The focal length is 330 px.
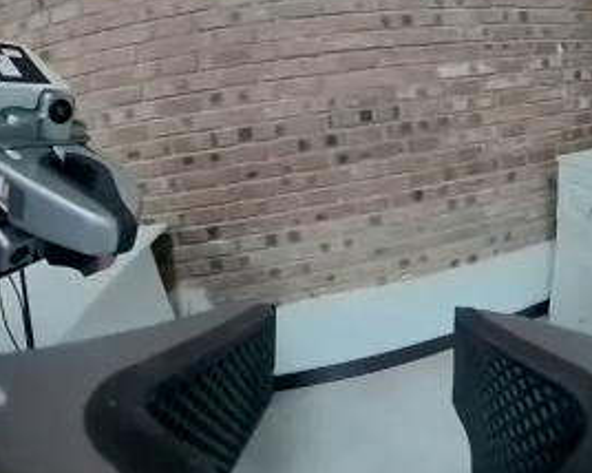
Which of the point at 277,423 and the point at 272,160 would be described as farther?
the point at 277,423

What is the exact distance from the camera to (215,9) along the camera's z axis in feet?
2.746

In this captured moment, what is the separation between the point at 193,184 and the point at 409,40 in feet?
2.706

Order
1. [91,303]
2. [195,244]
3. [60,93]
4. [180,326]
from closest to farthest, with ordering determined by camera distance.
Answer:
1. [180,326]
2. [60,93]
3. [91,303]
4. [195,244]

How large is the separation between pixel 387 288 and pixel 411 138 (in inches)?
21.97

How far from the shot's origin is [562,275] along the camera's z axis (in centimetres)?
102.9

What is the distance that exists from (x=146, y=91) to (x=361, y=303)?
1.012 m

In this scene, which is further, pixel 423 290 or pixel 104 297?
pixel 423 290

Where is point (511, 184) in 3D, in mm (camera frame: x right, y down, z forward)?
(799, -164, 1071)

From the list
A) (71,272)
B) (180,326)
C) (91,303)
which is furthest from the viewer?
(71,272)

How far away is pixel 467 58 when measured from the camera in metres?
0.883

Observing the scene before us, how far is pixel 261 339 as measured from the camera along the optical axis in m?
0.099

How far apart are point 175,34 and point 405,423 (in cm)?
145.9

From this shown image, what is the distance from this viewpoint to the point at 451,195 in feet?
3.564

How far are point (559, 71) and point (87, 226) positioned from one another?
55.97 inches

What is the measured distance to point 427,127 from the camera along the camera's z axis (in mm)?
984

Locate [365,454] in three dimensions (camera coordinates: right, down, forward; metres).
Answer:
(0.198, 0.732, 1.054)

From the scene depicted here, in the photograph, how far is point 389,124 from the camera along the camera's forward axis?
981mm

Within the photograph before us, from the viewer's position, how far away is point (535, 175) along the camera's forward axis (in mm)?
1058

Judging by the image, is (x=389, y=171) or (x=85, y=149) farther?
(x=389, y=171)

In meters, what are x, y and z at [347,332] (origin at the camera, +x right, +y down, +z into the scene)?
(0.186, 0.367, 1.273)

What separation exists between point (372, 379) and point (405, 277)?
0.436 meters

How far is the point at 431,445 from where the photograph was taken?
3.298 feet
